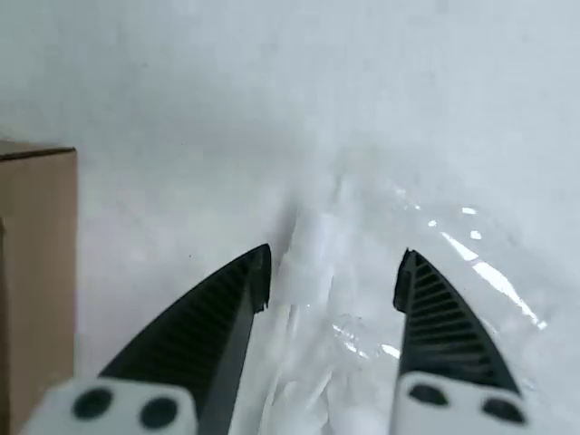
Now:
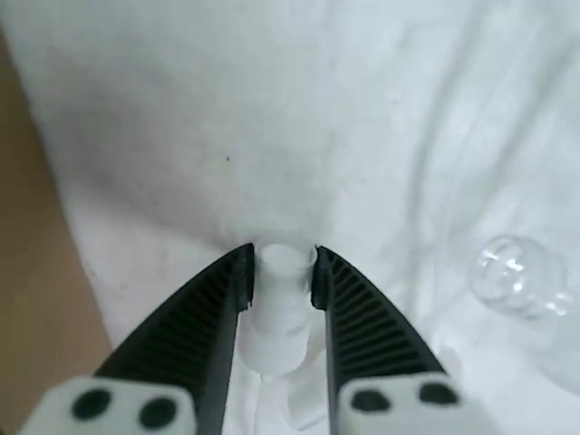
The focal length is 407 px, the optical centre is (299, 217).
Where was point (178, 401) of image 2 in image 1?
on the gripper
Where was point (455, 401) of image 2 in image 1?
on the gripper
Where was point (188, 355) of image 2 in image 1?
on the gripper
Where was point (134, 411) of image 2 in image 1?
on the gripper
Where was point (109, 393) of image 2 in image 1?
on the gripper
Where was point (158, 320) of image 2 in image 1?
on the gripper
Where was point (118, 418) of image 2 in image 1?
on the gripper
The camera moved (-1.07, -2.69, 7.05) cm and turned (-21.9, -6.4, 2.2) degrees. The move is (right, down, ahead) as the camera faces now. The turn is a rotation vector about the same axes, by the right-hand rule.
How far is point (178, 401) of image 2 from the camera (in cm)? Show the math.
Match in image 1: it moves with the camera, so can't triangulate
Depth ≈ 7.4 cm
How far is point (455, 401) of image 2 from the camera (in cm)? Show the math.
Match in image 1: it moves with the camera, so can't triangulate
Depth ≈ 7.7 cm
